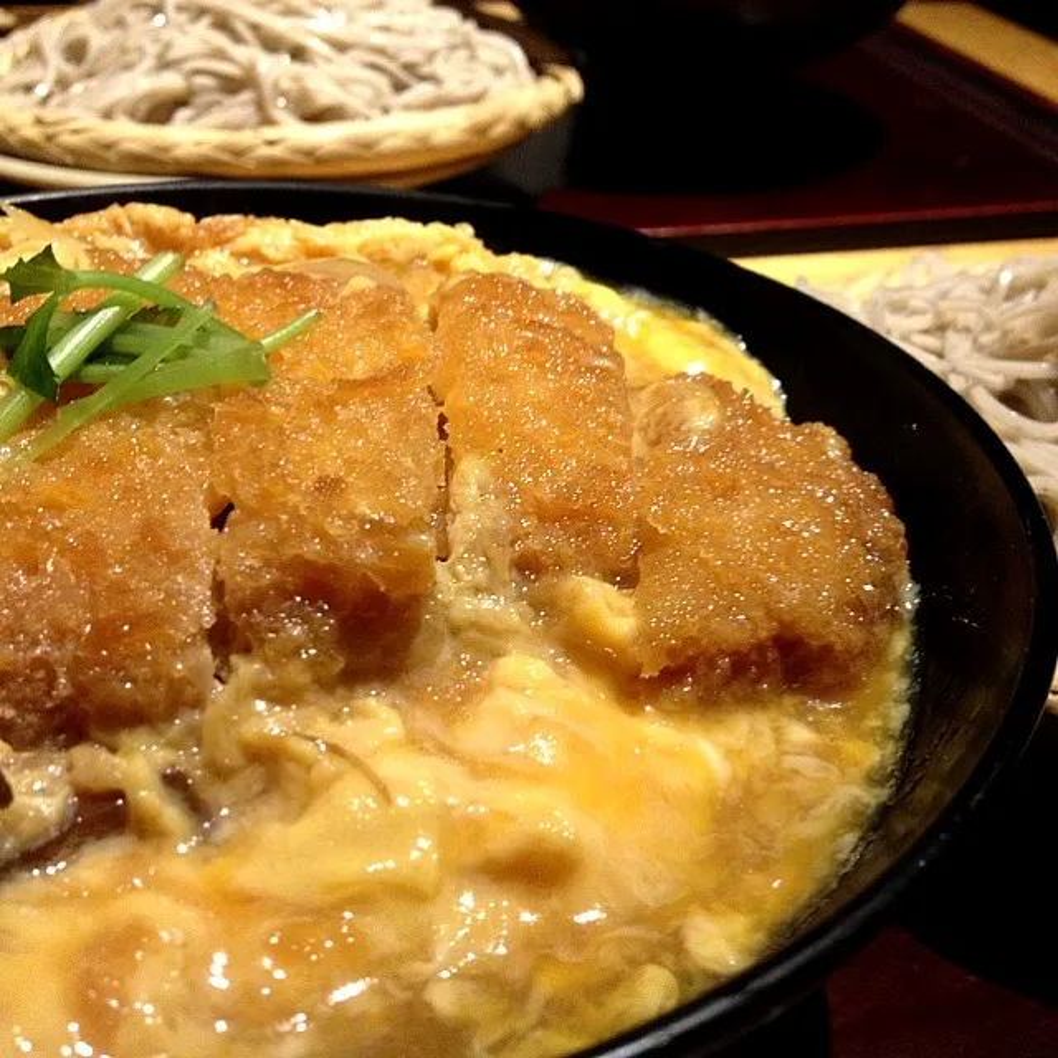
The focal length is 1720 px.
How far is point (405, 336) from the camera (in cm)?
29.8
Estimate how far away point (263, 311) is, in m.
0.305
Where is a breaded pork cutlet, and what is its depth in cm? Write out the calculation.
Location: (328, 476)
Endpoints: (324, 678), (328, 281)
Span in pixels = sqrt((328 - 324)^2 + (678 - 281)^2) = 397 px
Actual span: about 6.0 cm
Depth = focal length * actual span / span in pixels = 1720 * 6.0 / 397 = 26.0 cm
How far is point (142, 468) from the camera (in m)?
0.261
